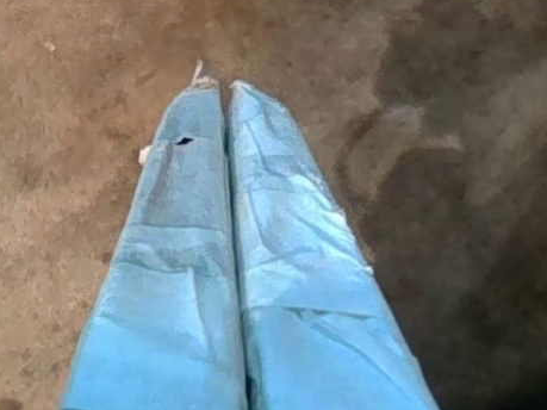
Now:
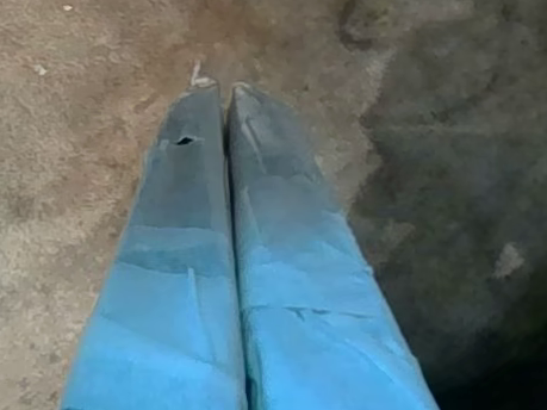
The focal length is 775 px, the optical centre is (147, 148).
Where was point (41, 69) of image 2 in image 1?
[51, 46]
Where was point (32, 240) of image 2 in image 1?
[39, 208]
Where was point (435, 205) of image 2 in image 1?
[413, 172]
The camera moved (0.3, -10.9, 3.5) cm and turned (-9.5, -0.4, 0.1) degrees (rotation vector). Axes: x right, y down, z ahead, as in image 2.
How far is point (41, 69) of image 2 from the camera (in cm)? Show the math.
In image 1: (51, 46)
Lens distortion: small
With the camera's turn undone = (51, 46) rotated by (9.5, 0.4, -0.1) degrees = (53, -89)
Disparity in y = -89 - 69 = -158 px
Pixels from centre = -89 - 148 = -237 px
Depth = (focal length * move down - pixels from centre * move ahead) / disparity = (775 * (-10.9) - (-237) * 3.5) / (-158) = (-8447.5 - (-829.5)) / (-158) = -7618 / (-158) = 48.2 cm
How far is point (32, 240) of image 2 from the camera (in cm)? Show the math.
In image 1: (39, 208)
Lens distortion: small
With the camera's turn undone = (39, 208) rotated by (9.5, 0.4, -0.1) degrees = (44, 79)
Disparity in y = 79 - 240 = -161 px
Pixels from centre = 79 - 148 = -69 px
Depth = (focal length * move down - pixels from centre * move ahead) / disparity = (775 * (-10.9) - (-69) * 3.5) / (-161) = (-8447.5 - (-241.5)) / (-161) = -8206 / (-161) = 51.0 cm
